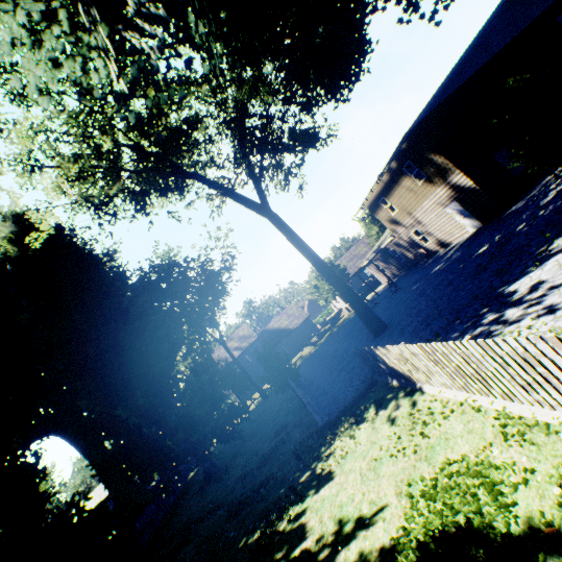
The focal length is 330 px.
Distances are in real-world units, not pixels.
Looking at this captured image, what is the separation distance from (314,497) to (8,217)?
96.2 ft

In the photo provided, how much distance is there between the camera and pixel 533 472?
4009mm

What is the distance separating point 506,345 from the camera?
13.9ft

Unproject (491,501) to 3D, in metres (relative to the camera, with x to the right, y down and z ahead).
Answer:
(2.53, 2.66, 4.07)

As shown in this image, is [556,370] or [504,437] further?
[504,437]

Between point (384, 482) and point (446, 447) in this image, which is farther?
point (384, 482)

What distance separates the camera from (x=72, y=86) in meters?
12.7

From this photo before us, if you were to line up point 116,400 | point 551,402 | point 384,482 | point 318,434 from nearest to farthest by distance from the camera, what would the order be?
point 551,402, point 384,482, point 318,434, point 116,400

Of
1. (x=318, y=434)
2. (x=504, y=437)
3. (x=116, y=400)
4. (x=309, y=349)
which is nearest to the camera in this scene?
(x=504, y=437)

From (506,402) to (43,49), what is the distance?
39.8 feet

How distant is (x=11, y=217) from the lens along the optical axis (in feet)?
81.5

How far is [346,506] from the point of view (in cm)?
637

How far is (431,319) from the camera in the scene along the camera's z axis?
12550 millimetres

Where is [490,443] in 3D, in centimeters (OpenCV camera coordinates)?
(301, 236, 490)

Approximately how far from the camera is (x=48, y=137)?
19.9 m

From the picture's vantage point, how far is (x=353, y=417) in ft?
32.6

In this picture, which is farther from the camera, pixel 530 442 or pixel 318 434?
pixel 318 434

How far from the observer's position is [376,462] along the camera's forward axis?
690cm

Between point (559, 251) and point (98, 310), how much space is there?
2403cm

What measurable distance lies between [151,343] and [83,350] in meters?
4.28

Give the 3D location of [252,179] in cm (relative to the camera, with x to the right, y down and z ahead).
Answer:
(-167, -582, 1944)

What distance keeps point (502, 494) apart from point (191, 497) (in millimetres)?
24469

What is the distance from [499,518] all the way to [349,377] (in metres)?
10.9
